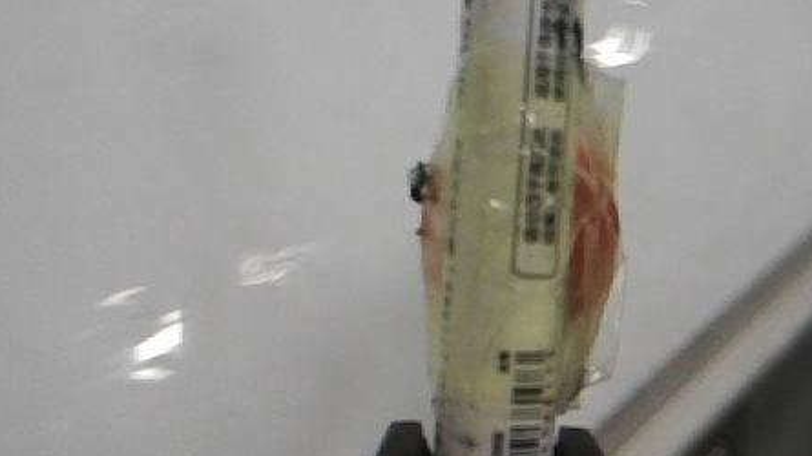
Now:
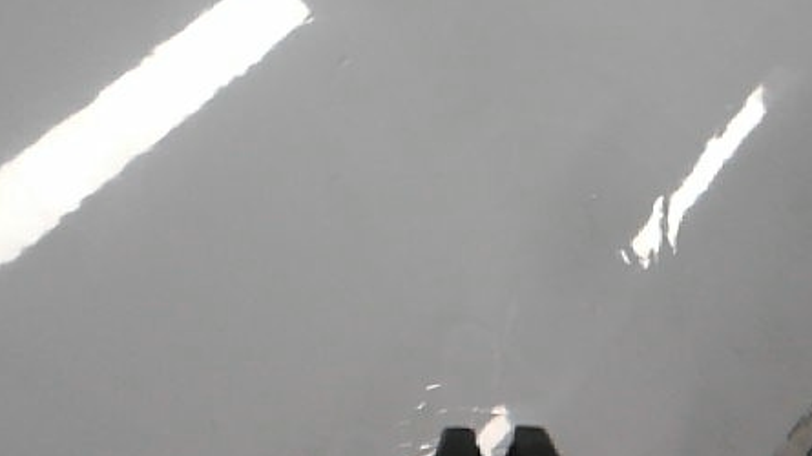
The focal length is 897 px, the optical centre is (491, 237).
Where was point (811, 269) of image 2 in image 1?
[791, 42]
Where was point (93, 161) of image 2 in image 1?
out of view
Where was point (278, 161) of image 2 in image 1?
out of view
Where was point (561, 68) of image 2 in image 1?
out of view
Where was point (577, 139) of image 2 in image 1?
out of view
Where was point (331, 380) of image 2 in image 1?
out of view
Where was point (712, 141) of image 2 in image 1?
out of view
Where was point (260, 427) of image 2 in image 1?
out of view
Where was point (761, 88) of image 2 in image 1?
out of view
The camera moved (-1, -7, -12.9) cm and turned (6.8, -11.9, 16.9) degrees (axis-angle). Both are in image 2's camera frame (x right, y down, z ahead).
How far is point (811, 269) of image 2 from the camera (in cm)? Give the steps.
Match in image 1: (791, 42)
Lens distortion: small
With the camera's turn undone = (791, 42) rotated by (-6.8, 11.9, -16.9) degrees = (942, 26)
Parallax in y = 26 - 269 = -243 px
Pixels from centre = 26 - 237 = -211 px
Depth = (focal length * move down - pixels from centre * move ahead) / parallax = (897 * (-7) - (-211) * (-12.9)) / (-243) = (-6279 - 2721.9) / (-243) = -9000.9 / (-243) = 37.0 cm
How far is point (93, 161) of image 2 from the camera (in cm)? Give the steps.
Match in image 1: out of view, so can't triangulate
Depth: about 31.7 cm
